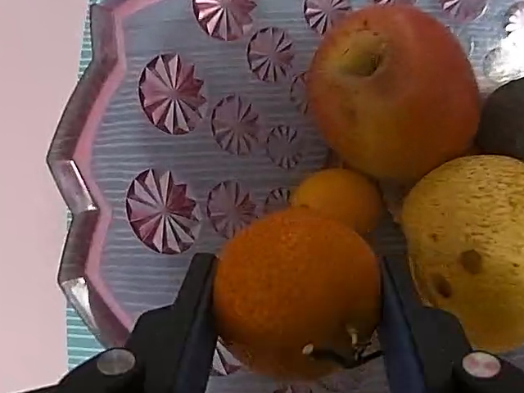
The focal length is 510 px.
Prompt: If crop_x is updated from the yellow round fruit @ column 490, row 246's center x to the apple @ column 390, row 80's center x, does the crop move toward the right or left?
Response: left

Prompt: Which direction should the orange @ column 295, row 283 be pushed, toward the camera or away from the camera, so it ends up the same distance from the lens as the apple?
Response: away from the camera

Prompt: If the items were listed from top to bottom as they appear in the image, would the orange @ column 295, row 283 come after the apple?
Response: yes

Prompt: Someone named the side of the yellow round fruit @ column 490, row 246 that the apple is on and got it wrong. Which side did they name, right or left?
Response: right

